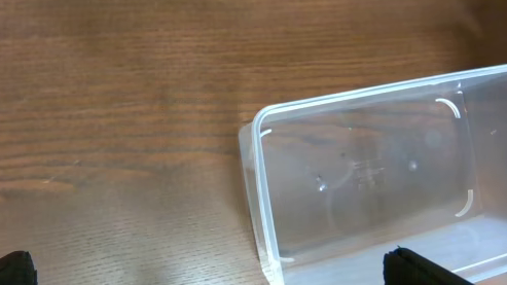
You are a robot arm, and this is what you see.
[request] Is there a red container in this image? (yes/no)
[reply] no
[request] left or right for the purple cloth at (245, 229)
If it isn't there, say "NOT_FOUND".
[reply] NOT_FOUND
